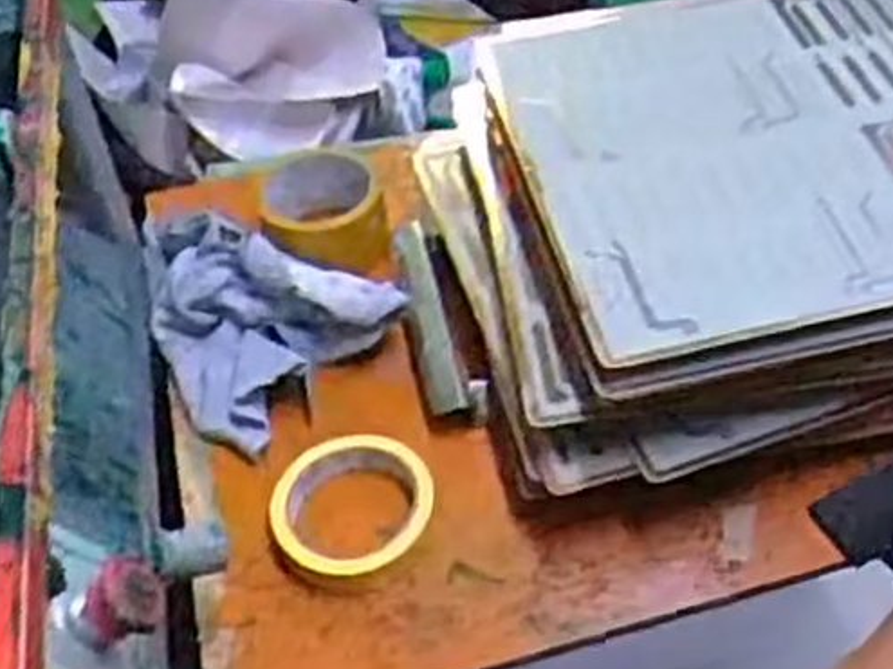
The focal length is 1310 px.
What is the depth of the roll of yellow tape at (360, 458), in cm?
78.7
